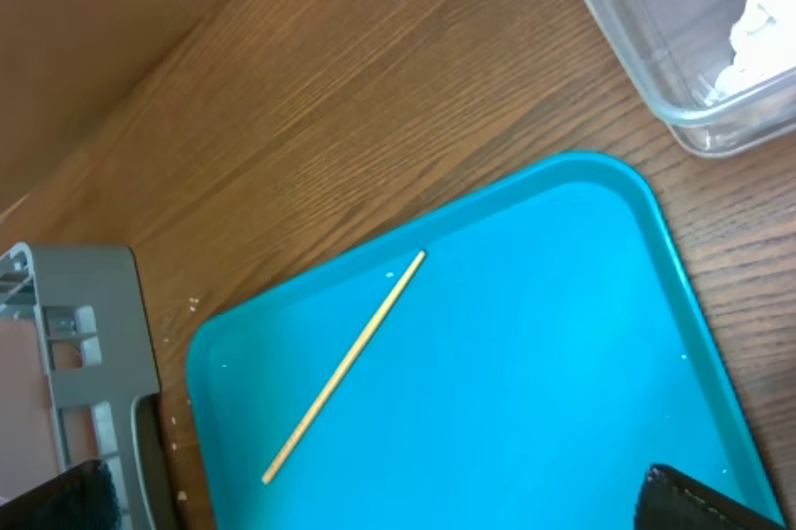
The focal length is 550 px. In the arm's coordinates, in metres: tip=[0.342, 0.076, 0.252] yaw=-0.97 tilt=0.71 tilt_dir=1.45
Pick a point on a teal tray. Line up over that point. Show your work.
Teal tray: at (534, 384)
Where the gripper would land: (622, 360)
Gap right in the picture ≈ -0.050 m
Gap up in the picture ≈ -0.018 m
Picture right, in the arm's axes = (cos(yaw), sin(yaw)) = (cos(-0.97), sin(-0.97)) = (0.565, -0.825)
Picture up, in the arm's axes = (-sin(yaw), cos(yaw)) = (0.825, 0.565)
Move = gap right × picture right + gap up × picture up = -0.050 × (0.565, -0.825) + (-0.018) × (0.825, 0.565) = (-0.043, 0.031) m
Goal = tip + move = (0.342, 0.076) + (-0.043, 0.031) = (0.299, 0.107) m
Length of the move = √((-0.043)² + 0.031²) = 0.053 m
Lined up before moving (within 0.02 m)? 0.053 ≥ 0.02, so no
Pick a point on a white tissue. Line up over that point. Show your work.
White tissue: at (795, 24)
Where the gripper would land: (622, 360)
Gap right in the picture ≈ 0.078 m
Gap up in the picture ≈ 0.158 m
Picture right, in the arm's axes = (cos(yaw), sin(yaw)) = (cos(-0.97), sin(-0.97)) = (0.565, -0.825)
Picture up, in the arm's axes = (-sin(yaw), cos(yaw)) = (0.825, 0.565)
Move = gap right × picture right + gap up × picture up = 0.078 × (0.565, -0.825) + 0.158 × (0.825, 0.565) = (0.174, 0.025) m
Goal = tip + move = (0.342, 0.076) + (0.174, 0.025) = (0.516, 0.101) m
Length of the move = √(0.174² + 0.025²) = 0.176 m
Lined up before moving (within 0.02 m)? 0.176 ≥ 0.02, so no
